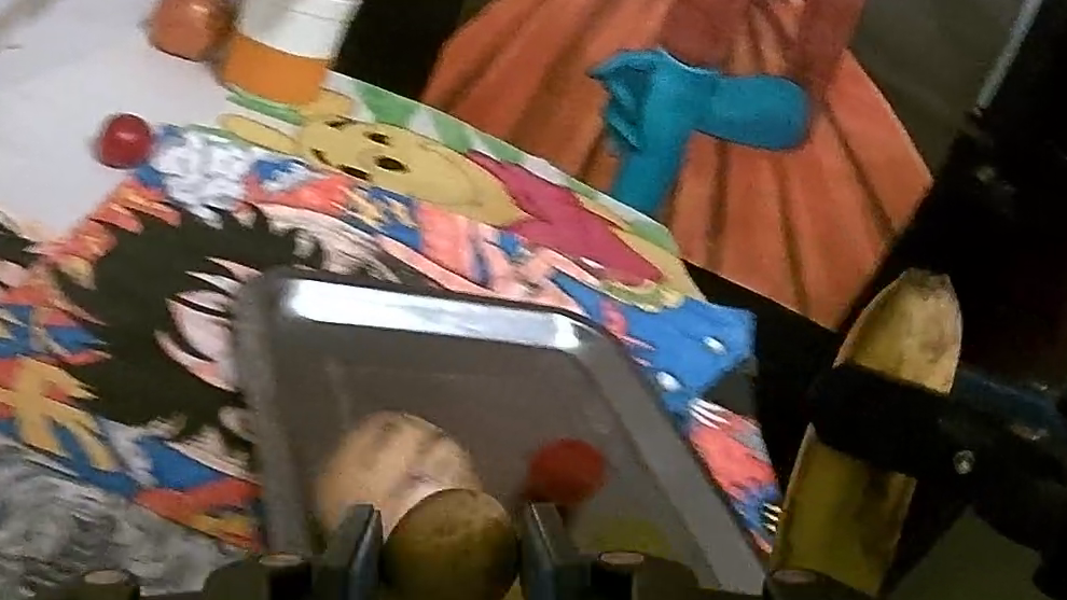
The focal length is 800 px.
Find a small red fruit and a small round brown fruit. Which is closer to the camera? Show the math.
Small red fruit: pixel (564, 465), depth ≈ 30.9 cm
Small round brown fruit: pixel (447, 550), depth ≈ 13.3 cm
Depths: 13.3 < 30.9
Answer: small round brown fruit
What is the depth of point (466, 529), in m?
0.135
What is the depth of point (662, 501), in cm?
34.5
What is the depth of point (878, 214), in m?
0.884
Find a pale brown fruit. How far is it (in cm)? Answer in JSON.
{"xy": [397, 454], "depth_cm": 23.6}
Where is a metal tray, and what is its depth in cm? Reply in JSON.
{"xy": [432, 331], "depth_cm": 39.2}
